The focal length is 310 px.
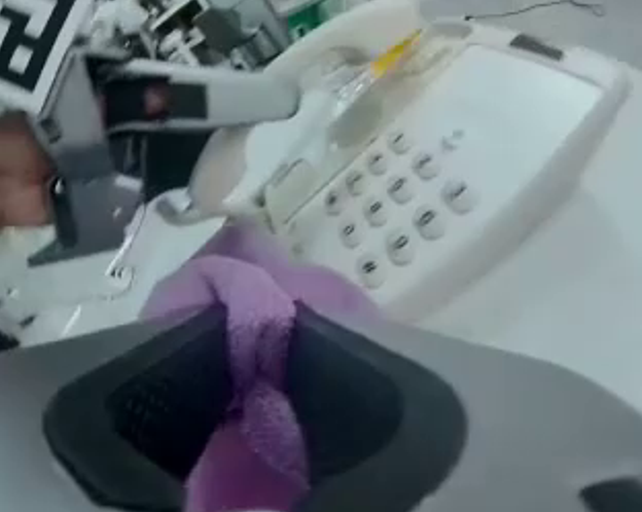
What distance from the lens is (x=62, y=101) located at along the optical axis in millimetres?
96

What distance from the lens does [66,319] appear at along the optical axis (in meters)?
1.623

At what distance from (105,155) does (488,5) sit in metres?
2.369

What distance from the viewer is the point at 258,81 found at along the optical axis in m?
0.146

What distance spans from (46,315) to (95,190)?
2510 mm

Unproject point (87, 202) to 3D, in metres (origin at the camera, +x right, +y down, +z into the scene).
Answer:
(-0.121, -0.021, 0.132)

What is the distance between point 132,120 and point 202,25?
2.786 metres

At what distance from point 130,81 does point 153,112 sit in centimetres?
2.0

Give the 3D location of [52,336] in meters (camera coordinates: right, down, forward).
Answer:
(-1.627, 0.635, 1.583)

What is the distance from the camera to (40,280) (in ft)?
7.274

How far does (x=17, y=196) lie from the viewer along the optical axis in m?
0.116

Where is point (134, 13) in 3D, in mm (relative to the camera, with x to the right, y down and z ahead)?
(-1422, -1822, 1606)

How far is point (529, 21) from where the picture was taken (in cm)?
124.5

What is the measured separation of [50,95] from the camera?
0.297 feet

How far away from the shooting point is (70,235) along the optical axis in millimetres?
136

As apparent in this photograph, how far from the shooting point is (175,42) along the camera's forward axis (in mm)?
2099
